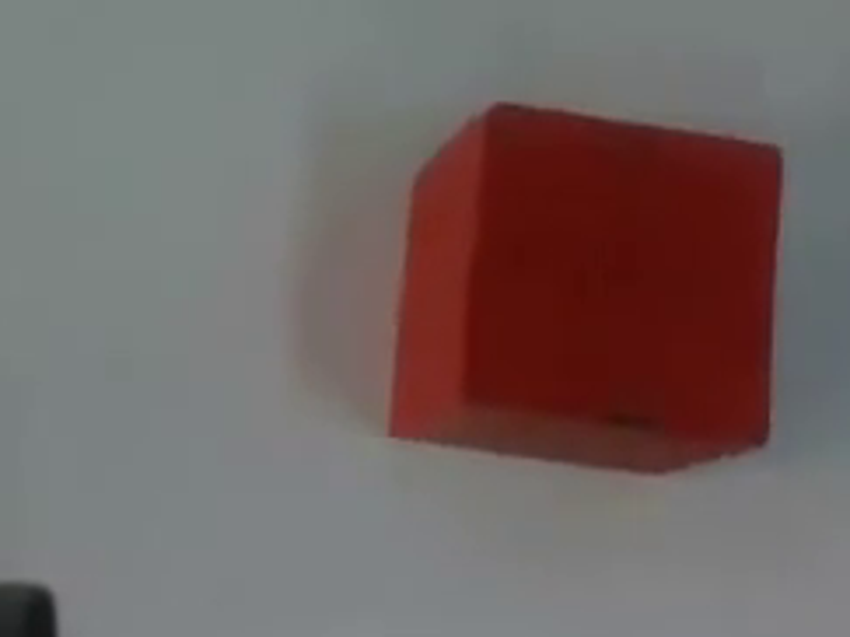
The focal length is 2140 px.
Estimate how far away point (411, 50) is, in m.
0.396
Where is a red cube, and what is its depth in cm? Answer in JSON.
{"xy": [589, 257], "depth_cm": 33.6}
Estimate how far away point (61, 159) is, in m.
0.385
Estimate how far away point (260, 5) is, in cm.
39.6
